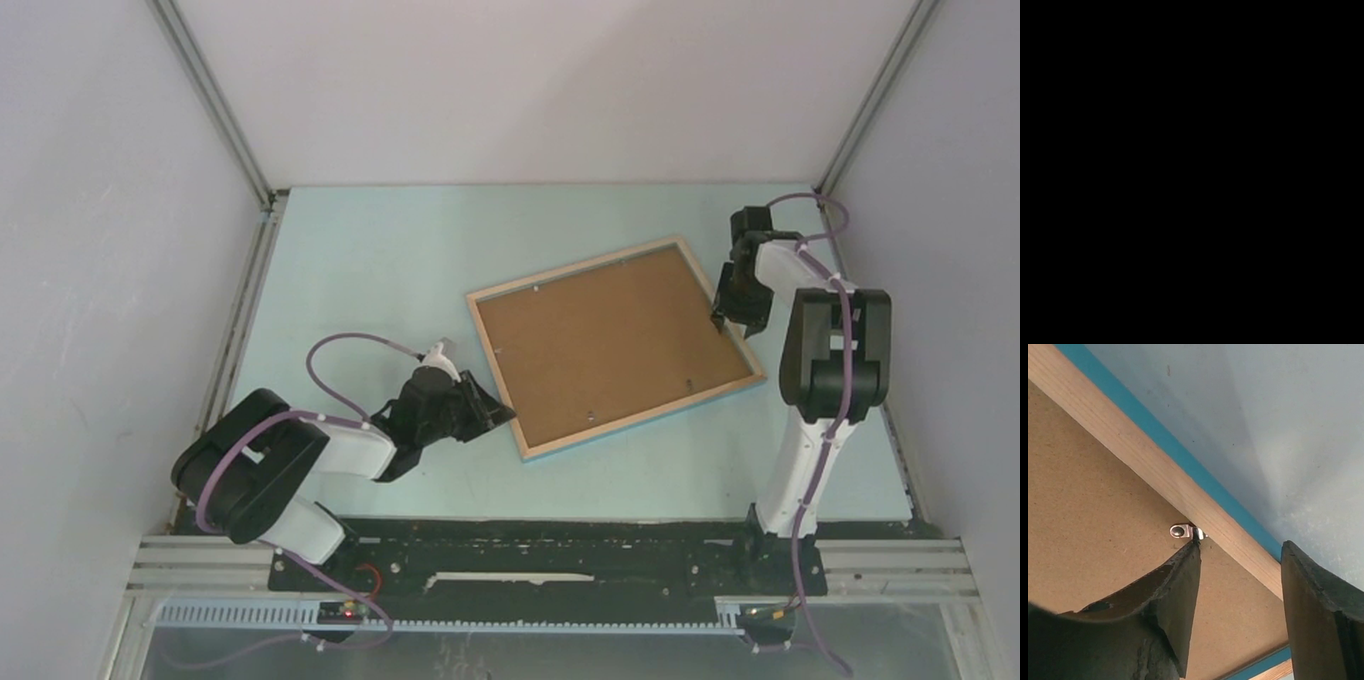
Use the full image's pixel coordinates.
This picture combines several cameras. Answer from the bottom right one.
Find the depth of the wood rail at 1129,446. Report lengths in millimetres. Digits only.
119
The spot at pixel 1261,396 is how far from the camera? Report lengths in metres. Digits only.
0.123
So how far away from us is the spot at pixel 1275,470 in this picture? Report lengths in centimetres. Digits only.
14.0
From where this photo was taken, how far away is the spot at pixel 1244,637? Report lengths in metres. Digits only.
0.198
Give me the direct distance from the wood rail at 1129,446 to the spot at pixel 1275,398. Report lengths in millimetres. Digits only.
61
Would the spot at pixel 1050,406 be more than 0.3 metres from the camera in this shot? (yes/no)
no
